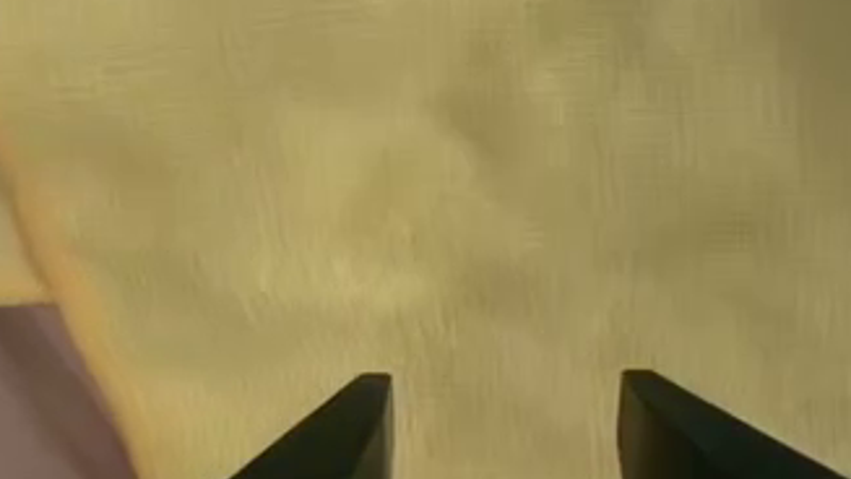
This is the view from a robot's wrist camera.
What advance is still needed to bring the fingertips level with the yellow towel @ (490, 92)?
2 inches

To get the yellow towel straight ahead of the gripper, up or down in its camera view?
up

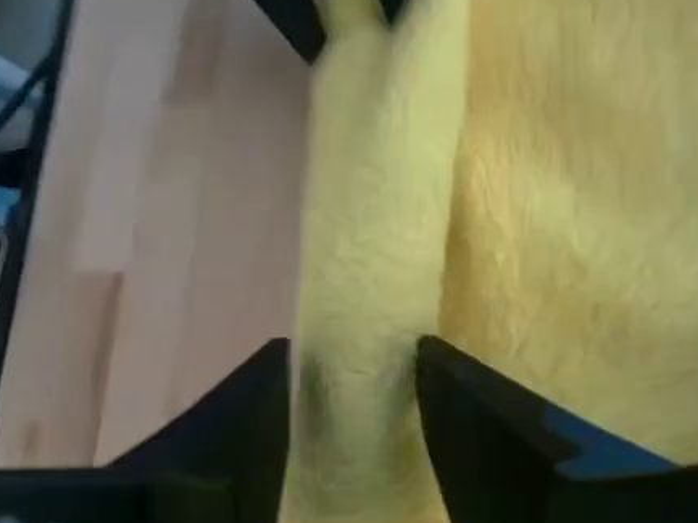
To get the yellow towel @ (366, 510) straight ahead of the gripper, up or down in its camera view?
down

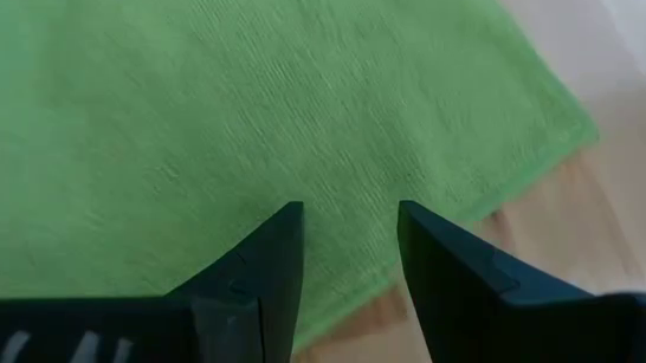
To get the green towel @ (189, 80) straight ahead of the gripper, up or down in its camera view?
up

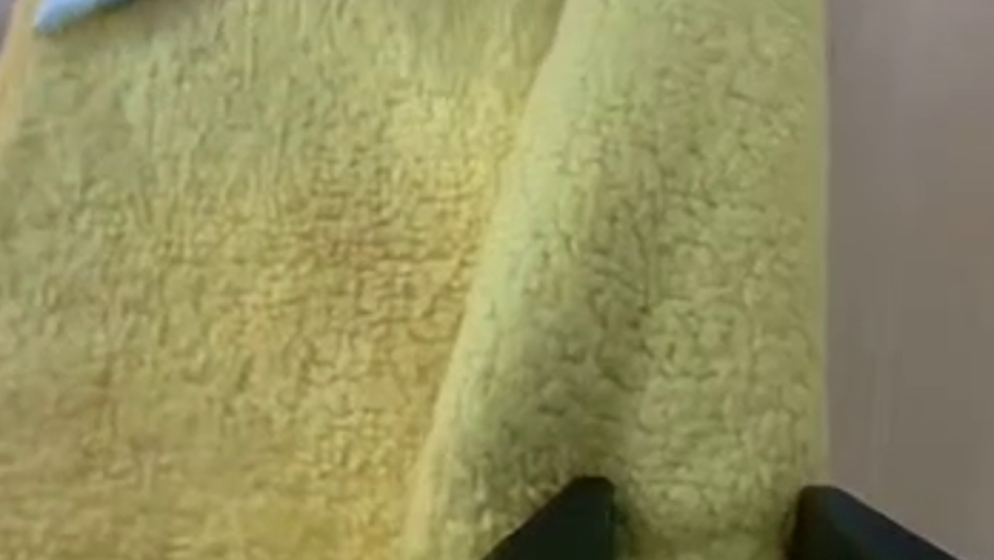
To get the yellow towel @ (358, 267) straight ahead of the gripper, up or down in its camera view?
up

